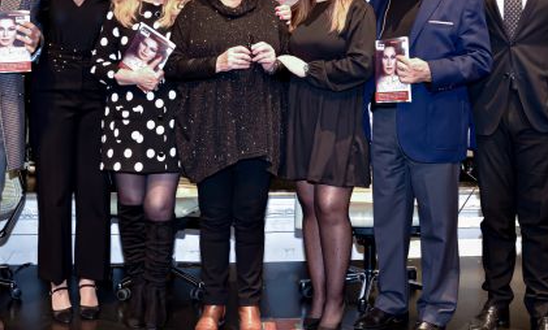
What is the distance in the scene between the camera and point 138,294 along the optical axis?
3408mm

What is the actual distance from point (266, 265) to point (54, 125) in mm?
1923

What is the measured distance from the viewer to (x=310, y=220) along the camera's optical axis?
3214 mm

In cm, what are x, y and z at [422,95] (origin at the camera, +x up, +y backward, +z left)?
(27, -298, -58)

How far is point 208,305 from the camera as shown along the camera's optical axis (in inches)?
126

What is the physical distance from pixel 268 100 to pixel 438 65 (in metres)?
0.67

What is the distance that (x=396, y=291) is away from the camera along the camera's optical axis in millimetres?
3231

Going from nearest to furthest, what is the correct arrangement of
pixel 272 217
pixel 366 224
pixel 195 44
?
pixel 195 44
pixel 366 224
pixel 272 217

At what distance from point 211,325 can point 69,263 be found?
0.79 meters

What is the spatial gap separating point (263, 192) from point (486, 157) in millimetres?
917

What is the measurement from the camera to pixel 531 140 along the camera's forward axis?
3.03 m

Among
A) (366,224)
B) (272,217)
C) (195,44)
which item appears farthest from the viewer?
(272,217)

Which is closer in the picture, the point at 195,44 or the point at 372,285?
the point at 195,44

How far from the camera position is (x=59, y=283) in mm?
3486

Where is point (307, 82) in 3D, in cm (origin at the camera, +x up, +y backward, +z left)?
(33, -299, -13)

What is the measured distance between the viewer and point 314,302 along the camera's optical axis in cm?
332

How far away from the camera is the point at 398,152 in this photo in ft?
10.1

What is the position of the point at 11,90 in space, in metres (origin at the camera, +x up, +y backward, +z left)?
(0.31, -3.17, 1.09)

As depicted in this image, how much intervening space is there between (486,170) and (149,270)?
1487 millimetres

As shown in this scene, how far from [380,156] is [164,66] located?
0.94 m

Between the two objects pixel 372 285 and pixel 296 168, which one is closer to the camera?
pixel 296 168

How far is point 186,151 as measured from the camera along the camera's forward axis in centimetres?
301
